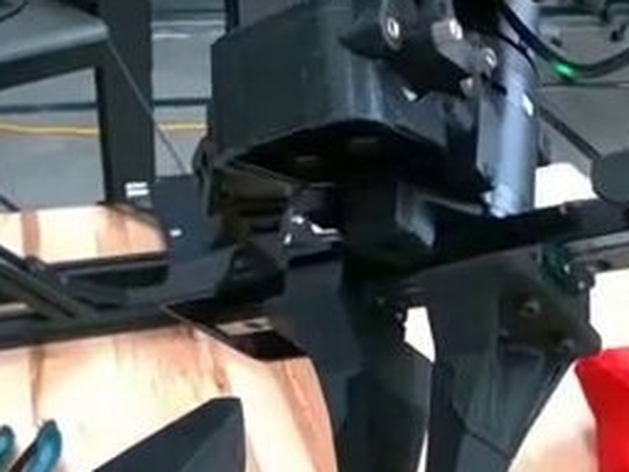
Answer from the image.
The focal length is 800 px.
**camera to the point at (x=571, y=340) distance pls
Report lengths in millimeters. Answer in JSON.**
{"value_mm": 214}

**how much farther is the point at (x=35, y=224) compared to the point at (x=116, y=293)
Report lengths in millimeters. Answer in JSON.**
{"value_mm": 106}

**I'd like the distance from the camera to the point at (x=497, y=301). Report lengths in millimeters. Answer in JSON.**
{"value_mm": 199}

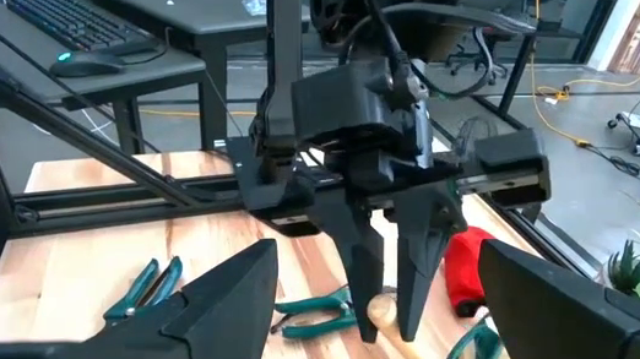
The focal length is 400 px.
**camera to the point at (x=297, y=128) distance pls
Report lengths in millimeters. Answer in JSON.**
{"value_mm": 207}

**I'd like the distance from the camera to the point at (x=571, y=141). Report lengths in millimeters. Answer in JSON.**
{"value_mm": 3242}

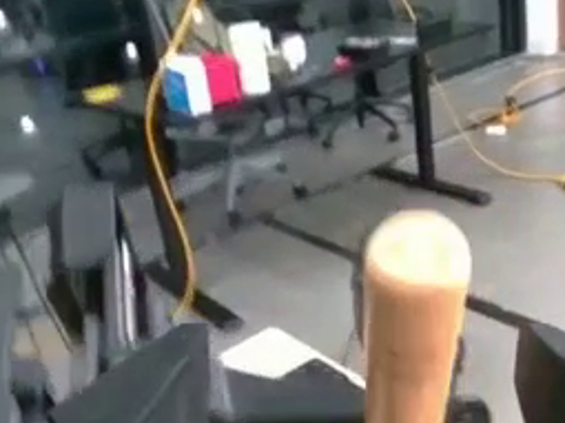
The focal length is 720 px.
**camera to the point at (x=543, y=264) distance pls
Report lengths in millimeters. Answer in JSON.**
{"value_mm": 2859}

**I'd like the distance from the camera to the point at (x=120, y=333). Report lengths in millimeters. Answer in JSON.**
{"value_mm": 193}

